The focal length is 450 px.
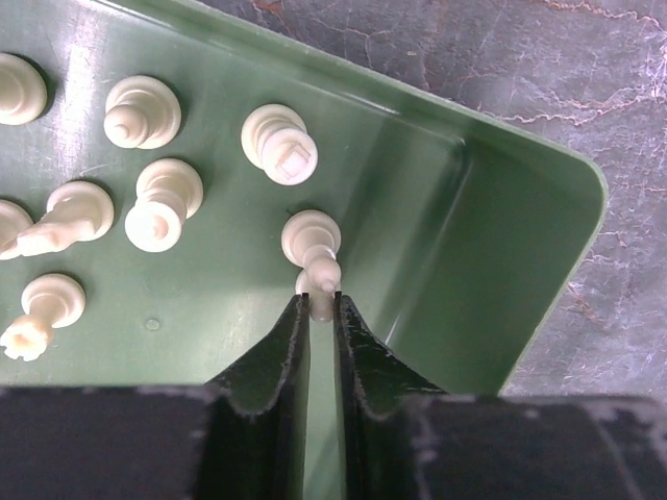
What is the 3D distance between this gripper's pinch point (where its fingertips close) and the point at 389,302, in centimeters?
3.3

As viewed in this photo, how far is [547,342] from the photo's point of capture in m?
0.198

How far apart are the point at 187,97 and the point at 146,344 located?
0.086 metres

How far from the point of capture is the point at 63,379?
155 mm

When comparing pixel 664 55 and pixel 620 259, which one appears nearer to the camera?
pixel 664 55

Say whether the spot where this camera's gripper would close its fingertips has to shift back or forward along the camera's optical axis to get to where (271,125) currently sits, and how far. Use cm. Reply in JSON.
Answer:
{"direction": "back", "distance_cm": 2.6}

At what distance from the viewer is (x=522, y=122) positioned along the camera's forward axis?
15.5cm

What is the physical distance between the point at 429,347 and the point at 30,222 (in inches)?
5.19

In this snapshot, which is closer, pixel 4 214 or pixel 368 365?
pixel 368 365

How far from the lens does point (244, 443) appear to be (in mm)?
38

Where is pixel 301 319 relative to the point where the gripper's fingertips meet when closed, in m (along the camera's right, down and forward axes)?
(-0.004, -0.001, -0.031)

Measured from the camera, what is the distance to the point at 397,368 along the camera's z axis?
8.8cm

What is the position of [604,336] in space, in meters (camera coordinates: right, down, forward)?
(0.123, 0.040, 0.205)

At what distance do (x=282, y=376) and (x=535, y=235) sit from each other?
0.079 metres

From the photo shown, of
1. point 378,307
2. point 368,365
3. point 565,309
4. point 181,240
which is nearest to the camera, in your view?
point 368,365

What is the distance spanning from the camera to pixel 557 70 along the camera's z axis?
0.495 feet

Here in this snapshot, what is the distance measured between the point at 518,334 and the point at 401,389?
2.13 inches

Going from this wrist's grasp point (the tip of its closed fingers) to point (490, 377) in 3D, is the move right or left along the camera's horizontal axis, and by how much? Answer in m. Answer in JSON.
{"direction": "right", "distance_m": 0.047}

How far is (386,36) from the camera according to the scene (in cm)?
13.5

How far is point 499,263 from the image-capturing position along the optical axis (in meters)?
0.131

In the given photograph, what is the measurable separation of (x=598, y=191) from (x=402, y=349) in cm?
9.3

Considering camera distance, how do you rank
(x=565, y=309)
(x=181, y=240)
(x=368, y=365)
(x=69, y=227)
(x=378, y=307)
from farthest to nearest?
(x=565, y=309)
(x=378, y=307)
(x=181, y=240)
(x=69, y=227)
(x=368, y=365)

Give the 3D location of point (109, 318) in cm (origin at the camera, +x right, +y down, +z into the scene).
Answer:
(-7.6, 2.3, 15.0)

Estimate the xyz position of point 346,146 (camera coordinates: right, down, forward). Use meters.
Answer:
(0.004, -0.033, 0.144)

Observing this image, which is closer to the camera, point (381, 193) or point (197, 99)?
point (197, 99)

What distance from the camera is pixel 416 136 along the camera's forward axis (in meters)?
0.148

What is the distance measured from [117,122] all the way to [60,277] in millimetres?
67
